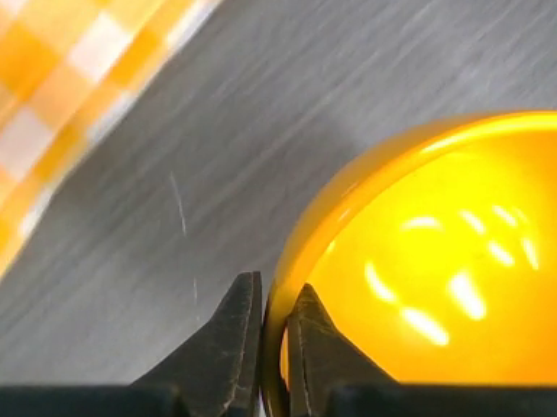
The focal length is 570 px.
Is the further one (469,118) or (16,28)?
(16,28)

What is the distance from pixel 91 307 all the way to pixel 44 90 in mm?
100

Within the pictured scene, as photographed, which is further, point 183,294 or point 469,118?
point 183,294

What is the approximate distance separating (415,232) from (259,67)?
0.430 ft

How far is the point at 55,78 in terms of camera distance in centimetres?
24.1

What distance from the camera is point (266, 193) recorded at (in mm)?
267

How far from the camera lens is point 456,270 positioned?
0.17 m

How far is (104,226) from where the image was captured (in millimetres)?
263

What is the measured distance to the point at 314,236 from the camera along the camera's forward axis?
4.43 inches

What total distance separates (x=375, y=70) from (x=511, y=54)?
0.07 metres

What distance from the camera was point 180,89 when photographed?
259mm

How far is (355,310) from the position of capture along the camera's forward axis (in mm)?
159

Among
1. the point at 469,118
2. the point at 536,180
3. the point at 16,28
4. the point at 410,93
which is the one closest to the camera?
the point at 469,118

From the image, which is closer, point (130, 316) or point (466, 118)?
point (466, 118)

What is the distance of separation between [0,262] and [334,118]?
0.17m

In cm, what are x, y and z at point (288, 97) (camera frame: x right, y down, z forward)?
(0.5, -5.1, 26.3)

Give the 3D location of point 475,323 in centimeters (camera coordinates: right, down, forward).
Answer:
(5.9, 3.5, 16.8)

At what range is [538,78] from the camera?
0.27 meters

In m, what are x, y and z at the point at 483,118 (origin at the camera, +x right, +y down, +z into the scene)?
(0.041, -0.018, 0.113)

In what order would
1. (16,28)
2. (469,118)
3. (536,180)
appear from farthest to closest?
(16,28)
(536,180)
(469,118)

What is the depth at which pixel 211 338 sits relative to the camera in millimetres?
100

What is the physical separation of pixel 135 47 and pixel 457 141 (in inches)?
6.74

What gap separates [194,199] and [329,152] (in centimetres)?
6.6
